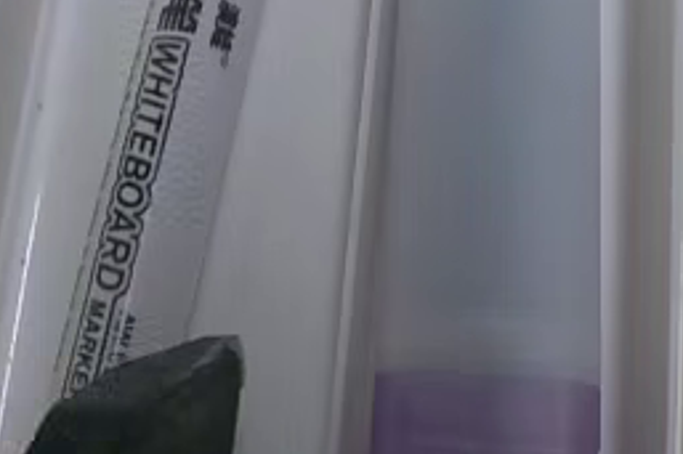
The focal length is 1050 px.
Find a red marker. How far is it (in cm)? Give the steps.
Position in the image: (176, 70)
Edge pixels: (144, 19), (252, 46)
Size in pixels = sqrt((252 - 144)^2 + (46 - 19)^2) = 111 px
Physical size: about 1.4 cm
Distance from the camera = focal length * physical size / size in pixels = 1050 * 1.4 / 111 = 13.2 cm
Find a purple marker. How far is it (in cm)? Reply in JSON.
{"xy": [482, 242], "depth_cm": 12.2}
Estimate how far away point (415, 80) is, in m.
0.129
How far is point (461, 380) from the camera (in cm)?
11.5
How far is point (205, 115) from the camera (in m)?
0.131
